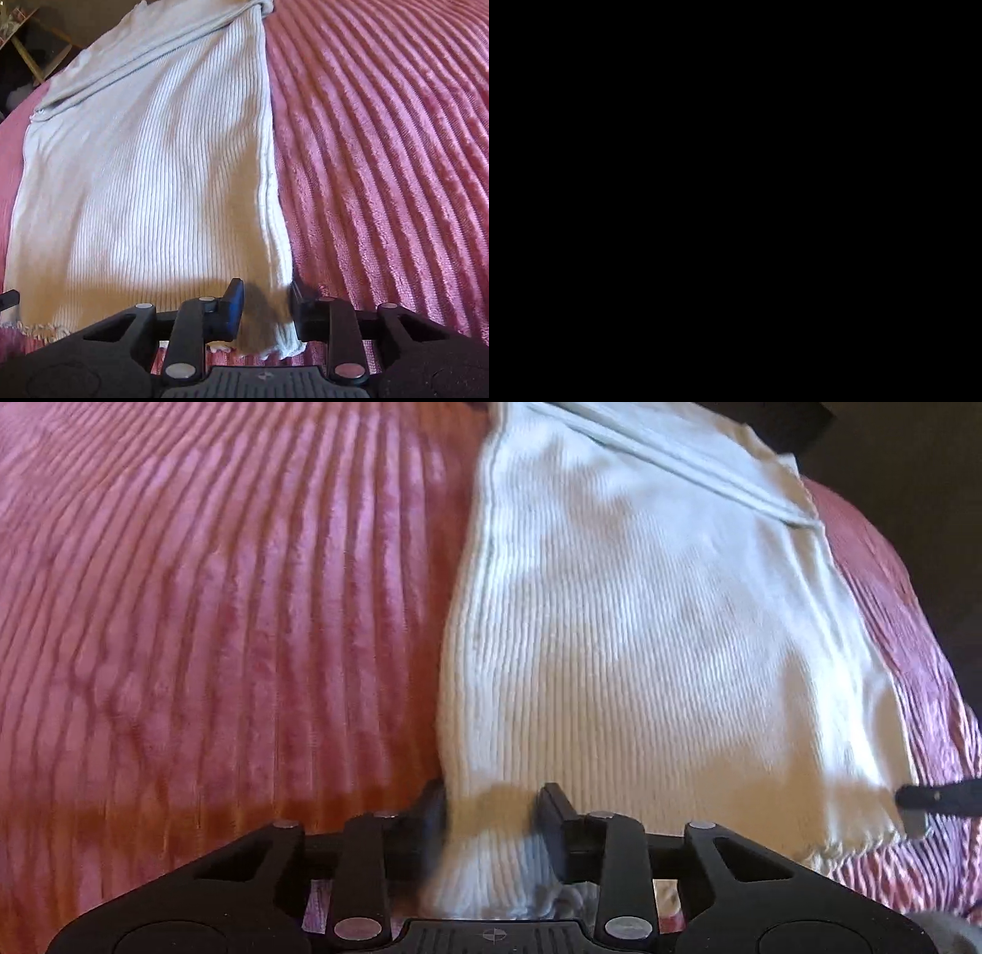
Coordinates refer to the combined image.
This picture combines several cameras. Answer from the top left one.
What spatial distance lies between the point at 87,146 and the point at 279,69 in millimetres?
208

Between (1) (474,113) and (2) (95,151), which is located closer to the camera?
(1) (474,113)

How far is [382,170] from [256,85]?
11.5 centimetres

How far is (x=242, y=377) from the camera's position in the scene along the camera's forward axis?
0.055m

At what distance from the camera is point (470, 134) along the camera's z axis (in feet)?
0.440

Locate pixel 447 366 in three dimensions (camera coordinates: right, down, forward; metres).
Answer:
(0.045, 0.037, 0.044)

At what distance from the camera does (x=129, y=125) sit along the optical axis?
25.3cm

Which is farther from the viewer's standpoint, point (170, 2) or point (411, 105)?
point (170, 2)

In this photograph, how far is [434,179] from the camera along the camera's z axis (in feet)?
0.428

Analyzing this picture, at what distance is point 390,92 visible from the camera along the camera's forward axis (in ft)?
0.543

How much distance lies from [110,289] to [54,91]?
424 millimetres

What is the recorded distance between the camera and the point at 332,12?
0.225 m

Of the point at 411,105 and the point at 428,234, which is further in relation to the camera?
the point at 411,105

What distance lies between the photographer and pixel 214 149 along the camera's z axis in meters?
0.203

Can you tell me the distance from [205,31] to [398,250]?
29.5 cm

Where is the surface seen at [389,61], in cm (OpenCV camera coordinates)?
(10.5, -10.4, 17.6)

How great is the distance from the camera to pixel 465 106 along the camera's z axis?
5.61 inches
